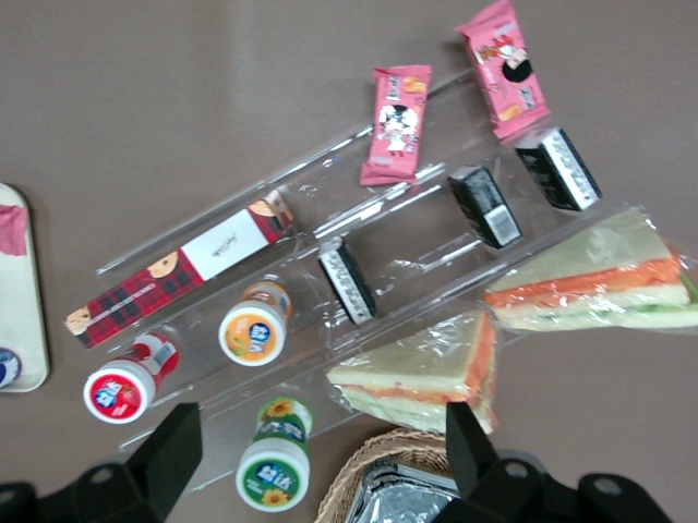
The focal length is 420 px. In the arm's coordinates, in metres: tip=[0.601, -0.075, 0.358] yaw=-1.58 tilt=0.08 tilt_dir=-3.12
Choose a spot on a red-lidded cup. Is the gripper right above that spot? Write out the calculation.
Red-lidded cup: at (121, 391)
Going straight down, the gripper lands at: (342, 269)
Offset right in the picture ~ -0.194 m
Offset up in the picture ~ -0.097 m
Picture right, in the arm's axes = (cos(yaw), sin(yaw)) = (cos(-1.58), sin(-1.58)) = (-0.009, -1.000)
Picture up, in the arm's axes = (-sin(yaw), cos(yaw)) = (1.000, -0.009)
Move = offset right * picture right + offset up * picture up = -0.194 * (-0.009, -1.000) + (-0.097) * (1.000, -0.009) = (-0.095, 0.195) m
Target = tip + move = (0.601, -0.075) + (-0.095, 0.195) = (0.506, 0.120) m
Length of the move = sqrt((-0.095)**2 + 0.195**2) = 0.217 m
Lined up (within 0.02 m)? 0.217 >= 0.02, so no
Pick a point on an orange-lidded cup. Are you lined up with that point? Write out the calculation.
Orange-lidded cup: at (252, 330)
Going straight down, the gripper lands at: (342, 269)
Offset right in the picture ~ -0.077 m
Offset up in the picture ~ -0.045 m
Picture right, in the arm's axes = (cos(yaw), sin(yaw)) = (cos(-1.58), sin(-1.58)) = (-0.009, -1.000)
Picture up, in the arm's axes = (-sin(yaw), cos(yaw)) = (1.000, -0.009)
Move = offset right * picture right + offset up * picture up = -0.077 * (-0.009, -1.000) + (-0.045) * (1.000, -0.009) = (-0.044, 0.077) m
Target = tip + move = (0.601, -0.075) + (-0.044, 0.077) = (0.557, 0.002) m
Length of the move = sqrt((-0.044)**2 + 0.077**2) = 0.089 m
Lined up (within 0.02 m)? 0.089 >= 0.02, so no
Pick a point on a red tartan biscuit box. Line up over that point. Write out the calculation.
Red tartan biscuit box: at (180, 277)
Going straight down, the gripper lands at: (342, 269)
Offset right in the picture ~ -0.157 m
Offset up in the picture ~ -0.010 m
Picture right, in the arm's axes = (cos(yaw), sin(yaw)) = (cos(-1.58), sin(-1.58)) = (-0.009, -1.000)
Picture up, in the arm's axes = (-sin(yaw), cos(yaw)) = (1.000, -0.009)
Move = offset right * picture right + offset up * picture up = -0.157 * (-0.009, -1.000) + (-0.010) * (1.000, -0.009) = (-0.009, 0.157) m
Target = tip + move = (0.601, -0.075) + (-0.009, 0.157) = (0.592, 0.082) m
Length of the move = sqrt((-0.009)**2 + 0.157**2) = 0.157 m
Lined up to begin with (within 0.02 m)? 0.157 >= 0.02, so no
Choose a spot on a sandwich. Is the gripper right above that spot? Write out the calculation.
Sandwich: at (424, 373)
Going straight down, the gripper lands at: (342, 269)
Offset right in the picture ~ 0.060 m
Offset up in the picture ~ -0.060 m
Picture right, in the arm's axes = (cos(yaw), sin(yaw)) = (cos(-1.58), sin(-1.58)) = (-0.009, -1.000)
Picture up, in the arm's axes = (-sin(yaw), cos(yaw)) = (1.000, -0.009)
Move = offset right * picture right + offset up * picture up = 0.060 * (-0.009, -1.000) + (-0.060) * (1.000, -0.009) = (-0.061, -0.059) m
Target = tip + move = (0.601, -0.075) + (-0.061, -0.059) = (0.540, -0.134) m
Length of the move = sqrt((-0.061)**2 + (-0.059)**2) = 0.085 m
Lined up (within 0.02 m)? 0.085 >= 0.02, so no
